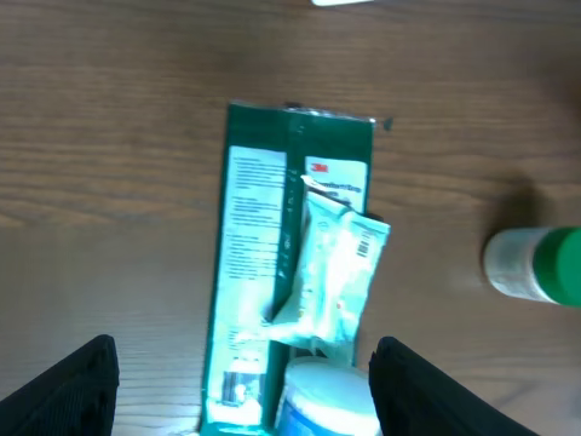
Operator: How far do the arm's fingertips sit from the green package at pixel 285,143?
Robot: Close to 28.7 centimeters.
